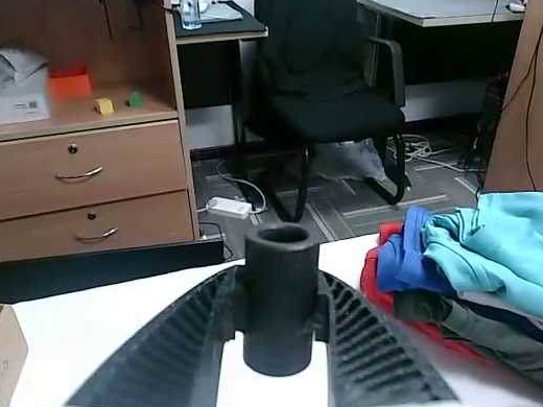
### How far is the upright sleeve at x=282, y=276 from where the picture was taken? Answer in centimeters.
11.8

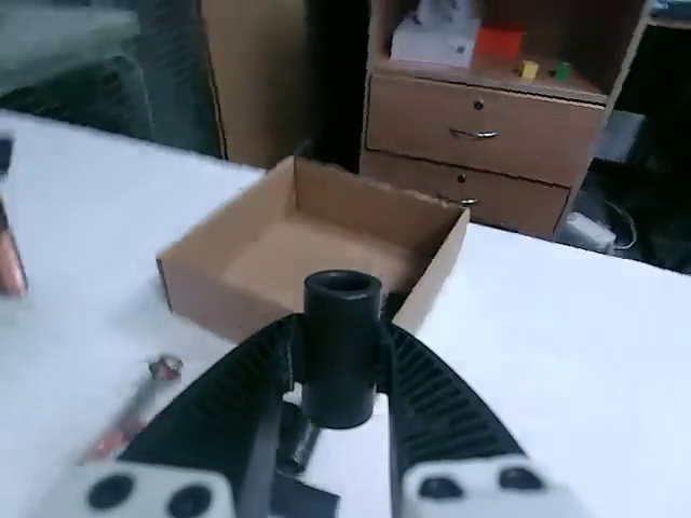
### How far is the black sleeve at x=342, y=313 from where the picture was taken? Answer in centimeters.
11.7

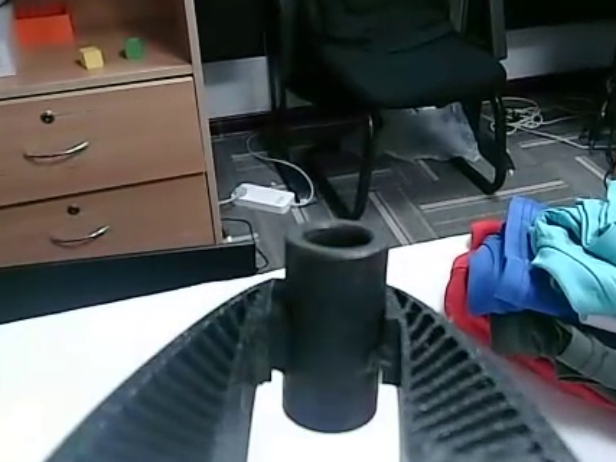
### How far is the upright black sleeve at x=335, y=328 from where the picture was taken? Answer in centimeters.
12.2

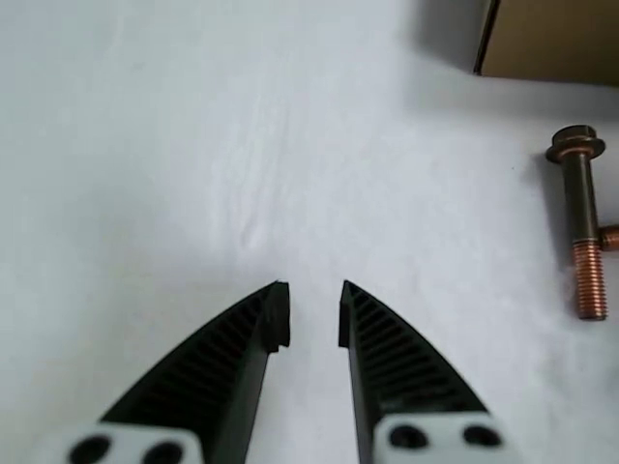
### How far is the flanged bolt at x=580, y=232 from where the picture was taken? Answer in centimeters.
17.0

